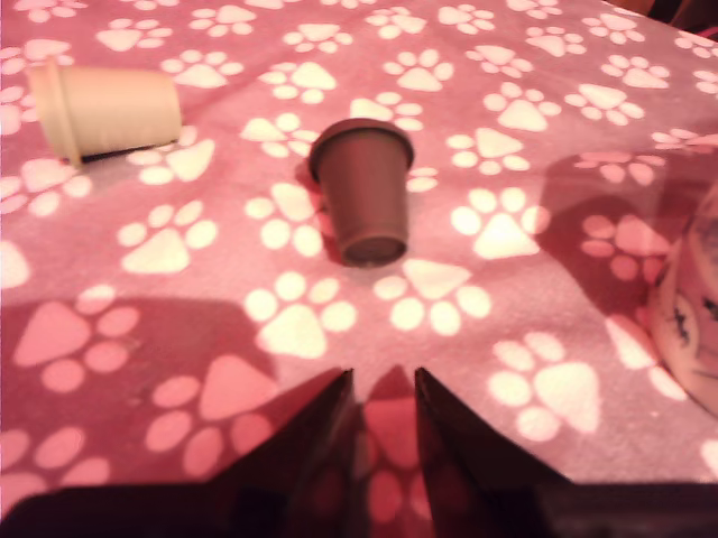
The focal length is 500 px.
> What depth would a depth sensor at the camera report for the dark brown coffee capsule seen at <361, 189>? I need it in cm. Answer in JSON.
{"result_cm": 15.1}
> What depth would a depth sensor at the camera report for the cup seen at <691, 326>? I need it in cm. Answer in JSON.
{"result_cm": 13.7}
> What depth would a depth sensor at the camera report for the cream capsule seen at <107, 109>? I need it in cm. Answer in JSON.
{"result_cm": 17.0}
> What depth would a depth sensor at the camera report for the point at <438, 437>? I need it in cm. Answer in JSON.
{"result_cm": 9.5}
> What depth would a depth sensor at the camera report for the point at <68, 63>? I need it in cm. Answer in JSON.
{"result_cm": 22.1}
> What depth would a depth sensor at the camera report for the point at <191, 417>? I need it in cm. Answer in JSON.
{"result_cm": 12.9}
